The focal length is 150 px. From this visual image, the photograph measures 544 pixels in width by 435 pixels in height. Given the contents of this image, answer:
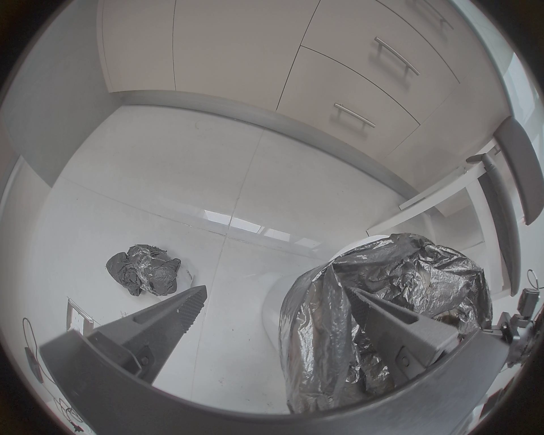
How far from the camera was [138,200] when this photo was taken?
0.305 m

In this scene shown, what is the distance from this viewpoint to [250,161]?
0.448 m

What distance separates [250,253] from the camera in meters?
0.339

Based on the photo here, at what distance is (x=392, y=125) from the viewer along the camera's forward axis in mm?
351

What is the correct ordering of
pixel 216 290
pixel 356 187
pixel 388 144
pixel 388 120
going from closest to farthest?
pixel 216 290 < pixel 388 120 < pixel 388 144 < pixel 356 187

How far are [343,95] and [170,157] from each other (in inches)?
21.77

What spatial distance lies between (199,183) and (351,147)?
56.3cm

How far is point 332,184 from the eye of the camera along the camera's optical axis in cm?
51.1

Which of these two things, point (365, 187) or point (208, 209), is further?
point (365, 187)

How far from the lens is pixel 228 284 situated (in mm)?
299

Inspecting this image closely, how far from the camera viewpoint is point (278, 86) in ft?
1.120

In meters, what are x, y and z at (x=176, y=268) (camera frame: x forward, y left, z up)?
(0.234, 0.177, -0.093)

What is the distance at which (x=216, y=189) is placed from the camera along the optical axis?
37.8cm

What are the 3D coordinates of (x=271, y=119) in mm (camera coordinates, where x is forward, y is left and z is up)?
(486, 2, 369)

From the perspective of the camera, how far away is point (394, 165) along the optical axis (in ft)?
1.586

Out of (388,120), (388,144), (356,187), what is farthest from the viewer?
(356,187)

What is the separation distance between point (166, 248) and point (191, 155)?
285mm

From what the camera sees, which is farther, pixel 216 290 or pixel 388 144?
pixel 388 144

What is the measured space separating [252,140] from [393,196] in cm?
74.7

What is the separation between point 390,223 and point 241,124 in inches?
25.06

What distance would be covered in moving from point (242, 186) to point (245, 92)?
0.306 metres

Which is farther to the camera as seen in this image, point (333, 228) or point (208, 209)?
point (333, 228)

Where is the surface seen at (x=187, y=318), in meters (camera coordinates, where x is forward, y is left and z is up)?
(0.068, 0.049, -0.059)
